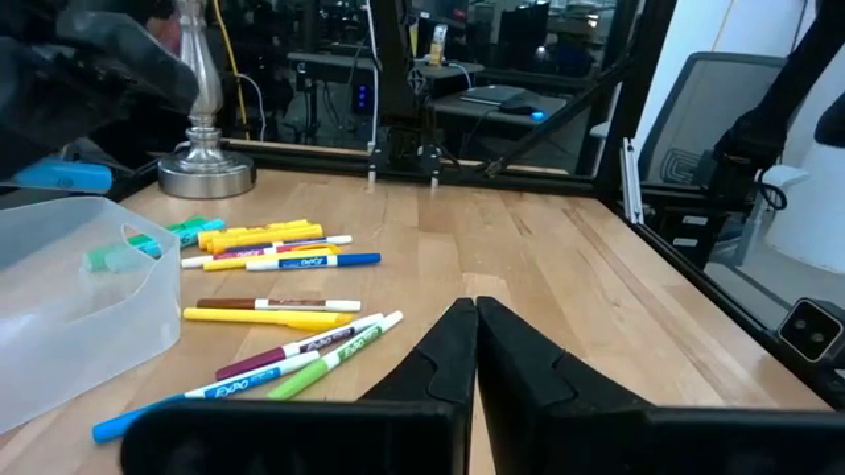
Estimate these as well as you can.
[request] Which way should I jog the tool to line it up with the blue marker near (x=345, y=259), left or right?
[reply] Left
[request] The blue marker near (x=345, y=259) is how far from the camera?
[reply] 46.0 cm
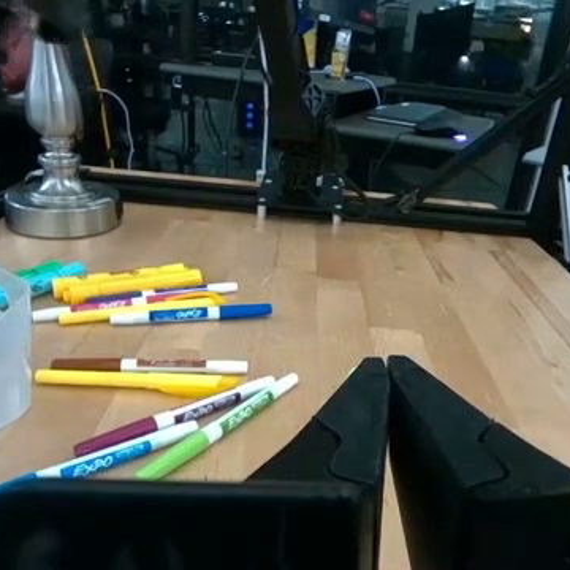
[request] Which way should I jog the tool to line it up with the blue-capped white marker near (x=230, y=311), left or right?
[reply] Left
[request] The blue-capped white marker near (x=230, y=311) is how far from the camera?
[reply] 46.0 cm
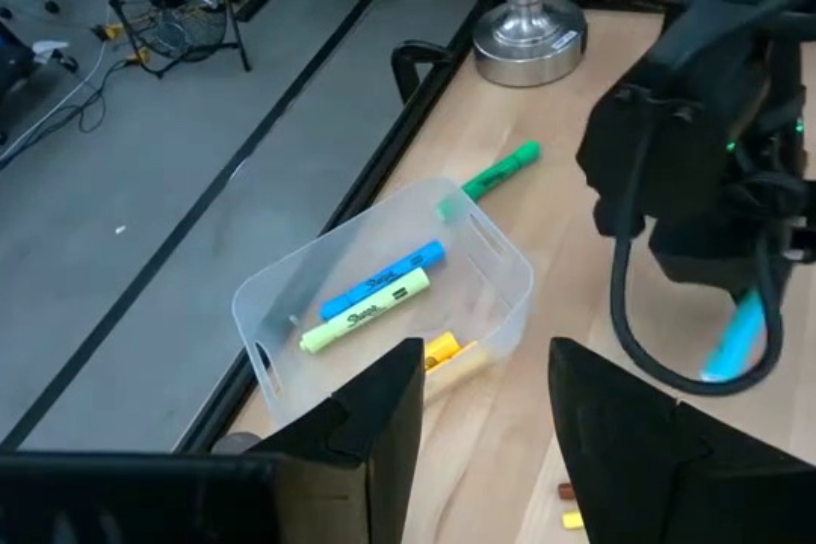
[request] Which way should I jog the tool to line it up with the green marker near (x=410, y=284), left or right?
[reply] Left
[request] The green marker near (x=410, y=284) is how far from the camera?
[reply] 41.8 cm
